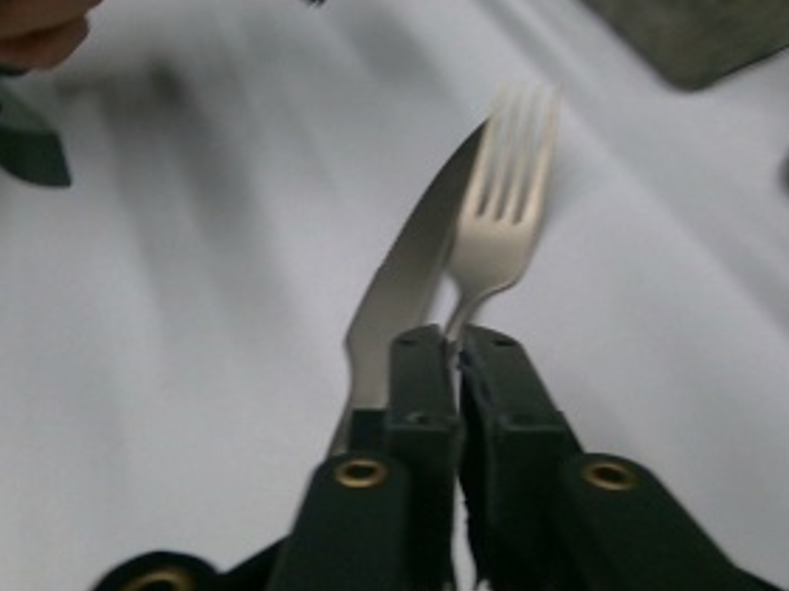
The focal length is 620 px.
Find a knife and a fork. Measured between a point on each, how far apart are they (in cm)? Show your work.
Knife: at (395, 305), depth ≈ 17.8 cm
Fork: at (502, 209), depth ≈ 18.8 cm
Gap in the image plane ≈ 4.4 cm
Depth gap = 18.8 - 17.8 = 1.0 cm
Total distance = √(gap in the image plane² + depth gap²) = √(4.4² + 1.0²) = 4.5 cm
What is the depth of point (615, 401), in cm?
15.3
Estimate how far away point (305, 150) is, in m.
0.220
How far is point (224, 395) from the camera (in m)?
0.176
